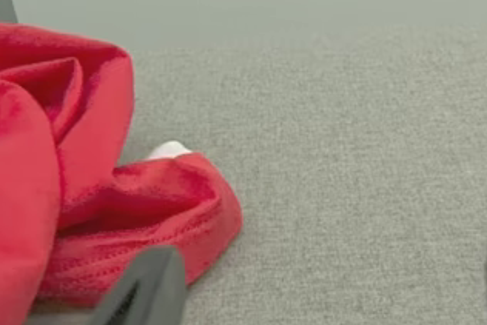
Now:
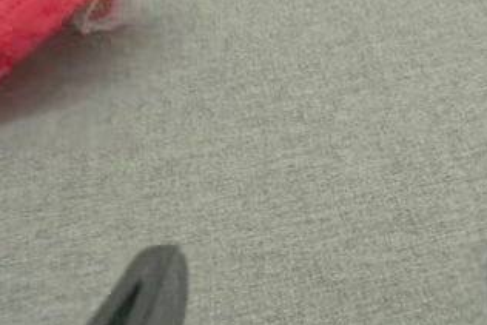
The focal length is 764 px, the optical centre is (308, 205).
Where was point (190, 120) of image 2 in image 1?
[260, 297]
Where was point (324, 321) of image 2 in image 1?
out of view
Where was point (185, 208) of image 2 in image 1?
out of view
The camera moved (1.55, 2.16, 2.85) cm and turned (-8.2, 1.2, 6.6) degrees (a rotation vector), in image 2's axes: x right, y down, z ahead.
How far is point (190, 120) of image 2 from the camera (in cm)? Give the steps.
Same point in image 1: (260, 297)
Lens distortion: small
Without the rotation = (260, 297) rotated by (8.2, -1.2, -6.6) degrees = (249, 193)
Shift in y = 193 - 120 = 73 px
Pixels from centre = 193 - 205 = -12 px
Depth = (focal length * move down - pixels from centre * move ahead) / shift = (764 * 2.16 - (-12) * 2.85) / 73 = (1650.24 - (-34.2)) / 73 = 1684.44 / 73 = 23.1 cm
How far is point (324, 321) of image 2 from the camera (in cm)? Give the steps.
Same point in image 1: out of view, so can't triangulate
Depth by eye ≈ 17.6 cm
